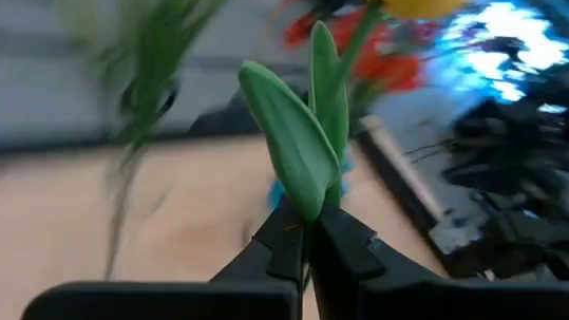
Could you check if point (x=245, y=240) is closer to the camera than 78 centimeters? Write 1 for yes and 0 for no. 1
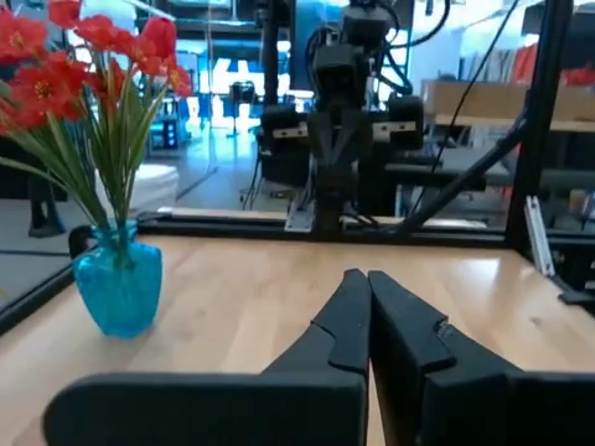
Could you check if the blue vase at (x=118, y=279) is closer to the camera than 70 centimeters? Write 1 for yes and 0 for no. 1
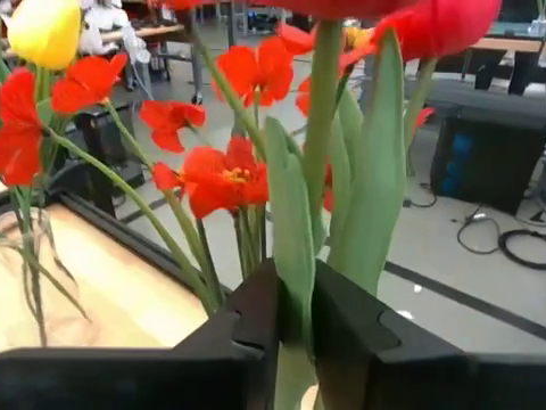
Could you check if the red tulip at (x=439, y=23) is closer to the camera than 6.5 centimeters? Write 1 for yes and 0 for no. 0
